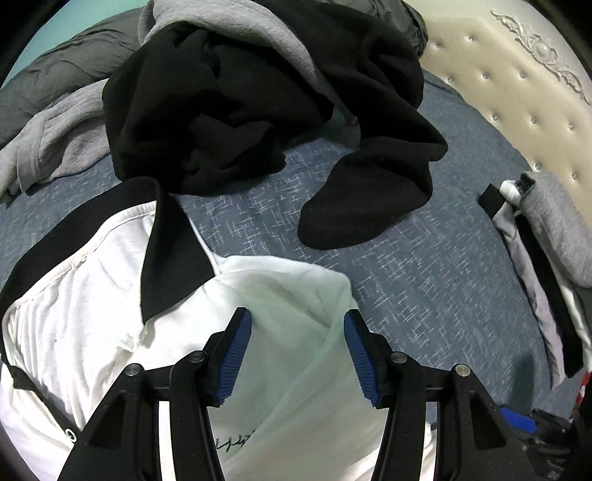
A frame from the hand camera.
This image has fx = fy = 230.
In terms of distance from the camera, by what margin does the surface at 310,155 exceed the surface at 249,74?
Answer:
About 9.2 centimetres.
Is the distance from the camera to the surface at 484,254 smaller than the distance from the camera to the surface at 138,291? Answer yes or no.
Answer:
No.
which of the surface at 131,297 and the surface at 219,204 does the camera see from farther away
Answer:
The surface at 219,204.
